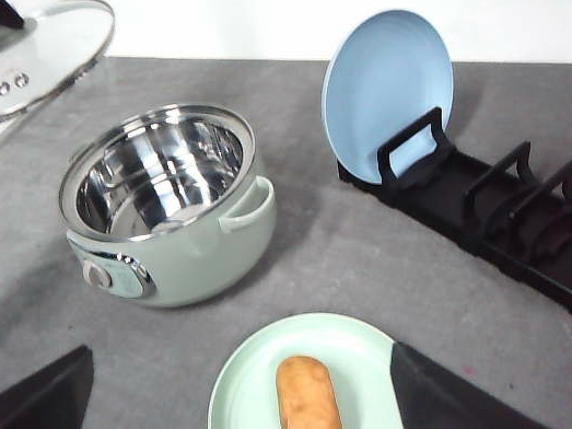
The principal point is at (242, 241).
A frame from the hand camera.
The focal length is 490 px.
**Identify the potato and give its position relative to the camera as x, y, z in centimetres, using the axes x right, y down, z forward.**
(5.6, 14.0, 42.3)

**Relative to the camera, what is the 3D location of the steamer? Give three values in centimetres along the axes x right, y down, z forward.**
(-10.2, -5.7, 66.3)

